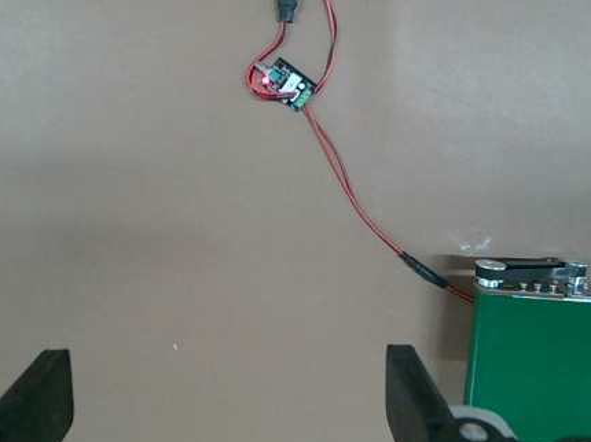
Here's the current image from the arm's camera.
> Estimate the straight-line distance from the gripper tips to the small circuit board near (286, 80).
407mm in a straight line.
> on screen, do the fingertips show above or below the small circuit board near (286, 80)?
The fingertips appear below the small circuit board near (286, 80) in the photo.
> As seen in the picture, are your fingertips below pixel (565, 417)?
No.
